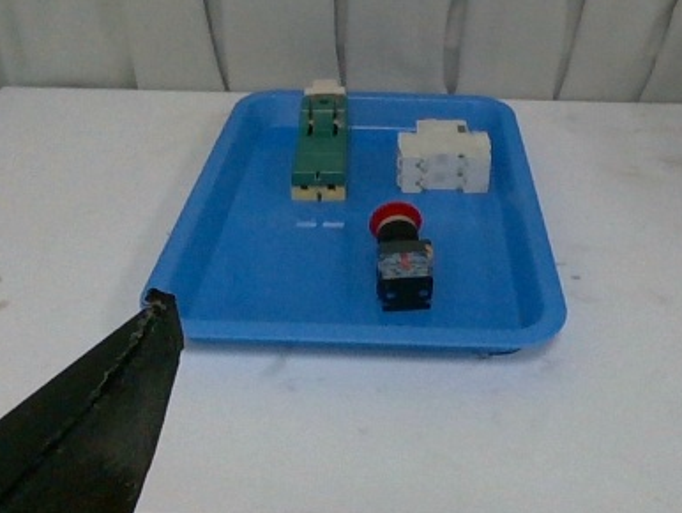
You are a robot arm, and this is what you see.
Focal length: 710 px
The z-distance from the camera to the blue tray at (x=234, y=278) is 19.6 in.
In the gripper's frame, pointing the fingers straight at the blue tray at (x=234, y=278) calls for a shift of 4.7 in left and 9.9 in down.
